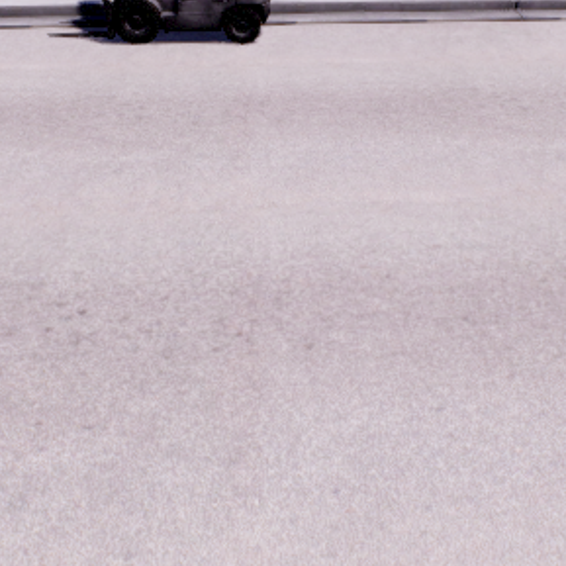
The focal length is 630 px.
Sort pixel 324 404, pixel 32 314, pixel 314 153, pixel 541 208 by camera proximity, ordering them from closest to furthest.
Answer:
1. pixel 324 404
2. pixel 32 314
3. pixel 541 208
4. pixel 314 153

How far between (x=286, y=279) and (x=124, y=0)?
245 inches

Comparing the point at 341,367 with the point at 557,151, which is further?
the point at 557,151

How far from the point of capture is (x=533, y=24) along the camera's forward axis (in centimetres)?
1052

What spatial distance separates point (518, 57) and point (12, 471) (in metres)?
8.78

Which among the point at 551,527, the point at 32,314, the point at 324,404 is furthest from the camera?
the point at 32,314

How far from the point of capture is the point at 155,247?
5.78m

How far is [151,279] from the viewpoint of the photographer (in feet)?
17.9

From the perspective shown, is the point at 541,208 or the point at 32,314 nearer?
the point at 32,314

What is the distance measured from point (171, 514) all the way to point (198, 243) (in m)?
2.54

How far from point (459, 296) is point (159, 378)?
2.51 metres

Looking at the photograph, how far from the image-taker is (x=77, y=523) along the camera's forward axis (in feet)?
12.8

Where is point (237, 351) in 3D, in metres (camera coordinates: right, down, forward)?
(-0.34, 0.47, 4.87)

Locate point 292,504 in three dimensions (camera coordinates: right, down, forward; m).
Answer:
(0.06, 1.26, 3.99)

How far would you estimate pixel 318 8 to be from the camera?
10668 mm

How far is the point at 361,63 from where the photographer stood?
9.11 metres

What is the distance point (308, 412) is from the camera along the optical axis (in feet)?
14.7

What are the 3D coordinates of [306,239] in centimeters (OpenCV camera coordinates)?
(22, -44, 588)

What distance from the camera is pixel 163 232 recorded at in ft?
19.5

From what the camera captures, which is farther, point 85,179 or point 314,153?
point 314,153

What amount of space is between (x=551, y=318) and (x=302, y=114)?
13.4 feet

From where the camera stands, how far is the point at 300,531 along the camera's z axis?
3874 millimetres

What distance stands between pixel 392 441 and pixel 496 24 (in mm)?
8920
